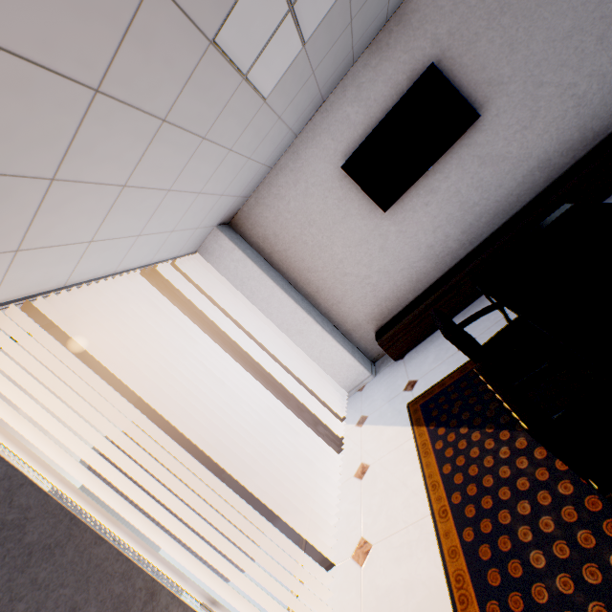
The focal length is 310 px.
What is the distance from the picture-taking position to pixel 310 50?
8.45 ft

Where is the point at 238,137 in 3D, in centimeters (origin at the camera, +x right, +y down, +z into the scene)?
(-60, -151, 273)

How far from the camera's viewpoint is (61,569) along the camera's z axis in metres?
1.36

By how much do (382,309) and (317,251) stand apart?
1258 millimetres

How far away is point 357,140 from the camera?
383 cm

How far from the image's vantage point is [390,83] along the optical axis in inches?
142

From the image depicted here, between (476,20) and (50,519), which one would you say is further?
(476,20)

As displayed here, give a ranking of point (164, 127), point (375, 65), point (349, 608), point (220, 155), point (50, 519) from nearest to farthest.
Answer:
point (50, 519), point (164, 127), point (349, 608), point (220, 155), point (375, 65)

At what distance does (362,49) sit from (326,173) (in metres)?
1.34

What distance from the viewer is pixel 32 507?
4.68ft

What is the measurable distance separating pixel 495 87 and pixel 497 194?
3.79 ft

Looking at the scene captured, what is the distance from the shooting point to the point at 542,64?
3312mm

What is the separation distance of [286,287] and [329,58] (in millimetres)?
2576

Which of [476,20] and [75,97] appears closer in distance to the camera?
[75,97]

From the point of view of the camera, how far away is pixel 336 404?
457cm

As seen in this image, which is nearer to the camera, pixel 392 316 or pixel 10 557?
pixel 10 557

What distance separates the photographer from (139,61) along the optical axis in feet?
4.71

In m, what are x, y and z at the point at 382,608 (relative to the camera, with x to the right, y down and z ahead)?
(0.47, 1.85, 1.88)

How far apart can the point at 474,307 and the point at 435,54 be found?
2910 millimetres

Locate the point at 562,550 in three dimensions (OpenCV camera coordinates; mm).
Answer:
(1193, 1135, 1422)

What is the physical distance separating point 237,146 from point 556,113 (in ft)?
11.6

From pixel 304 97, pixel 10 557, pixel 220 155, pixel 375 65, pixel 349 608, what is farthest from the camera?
pixel 375 65

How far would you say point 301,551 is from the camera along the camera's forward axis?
9.20ft
